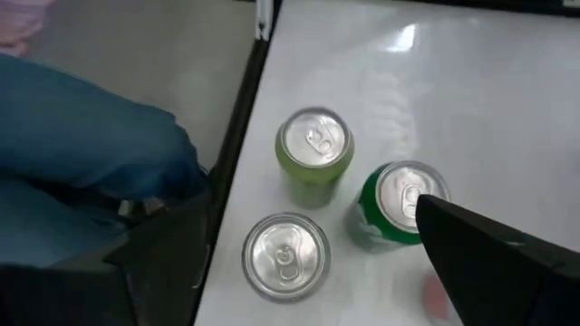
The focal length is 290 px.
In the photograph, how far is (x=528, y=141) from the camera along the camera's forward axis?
35.6 centimetres

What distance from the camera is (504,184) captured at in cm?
34.0

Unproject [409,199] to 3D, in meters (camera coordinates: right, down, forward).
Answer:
(0.088, 0.026, 0.213)

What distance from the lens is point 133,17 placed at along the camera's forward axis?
486mm

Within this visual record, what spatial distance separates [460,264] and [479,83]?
15.63 inches

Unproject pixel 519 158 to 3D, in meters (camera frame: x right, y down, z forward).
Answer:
(0.278, -0.007, 0.349)

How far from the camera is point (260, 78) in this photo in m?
0.41

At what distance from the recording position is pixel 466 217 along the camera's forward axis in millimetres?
82

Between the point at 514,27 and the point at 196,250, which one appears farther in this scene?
the point at 514,27

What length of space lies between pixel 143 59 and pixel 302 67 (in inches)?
9.80

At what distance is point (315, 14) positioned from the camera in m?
0.45

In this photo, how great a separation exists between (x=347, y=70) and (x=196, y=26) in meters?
0.25

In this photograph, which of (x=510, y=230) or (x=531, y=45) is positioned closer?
(x=510, y=230)

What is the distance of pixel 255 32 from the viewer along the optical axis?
1.474ft

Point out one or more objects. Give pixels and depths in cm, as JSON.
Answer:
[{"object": "silver can", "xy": [286, 254], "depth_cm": 20.5}, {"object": "light green can", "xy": [314, 148], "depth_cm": 23.4}, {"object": "dark green can", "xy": [391, 206], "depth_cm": 21.2}]

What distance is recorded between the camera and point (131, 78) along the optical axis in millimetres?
442

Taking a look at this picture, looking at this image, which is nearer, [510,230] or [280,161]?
[510,230]

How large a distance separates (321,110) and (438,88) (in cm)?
23.4
